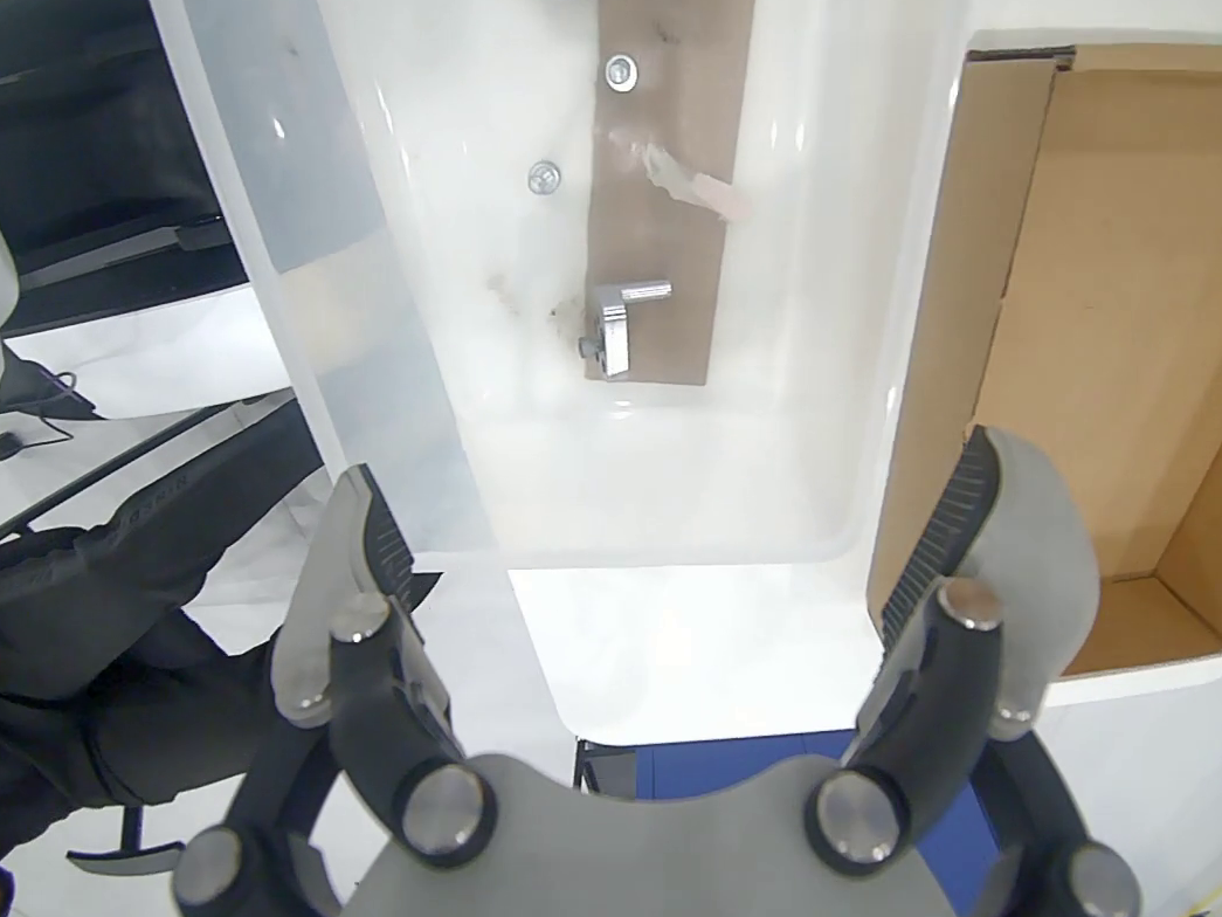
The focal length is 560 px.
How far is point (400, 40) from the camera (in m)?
0.20
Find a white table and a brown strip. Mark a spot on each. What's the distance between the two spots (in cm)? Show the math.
White table: pixel (439, 76), depth ≈ 21.2 cm
Brown strip: pixel (684, 18), depth ≈ 20.5 cm
Gap across the image ≈ 9.6 cm
Depth gap = 21.2 - 20.5 = 0.7 cm
Total distance = √(gap across the image² + depth gap²) = √(9.6² + 0.7²) = 9.6 cm
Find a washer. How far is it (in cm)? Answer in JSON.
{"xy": [622, 73], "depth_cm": 21.3}
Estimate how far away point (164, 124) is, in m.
0.52
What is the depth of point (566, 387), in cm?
28.8
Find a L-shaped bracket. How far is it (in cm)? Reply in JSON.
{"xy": [620, 322], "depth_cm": 25.0}
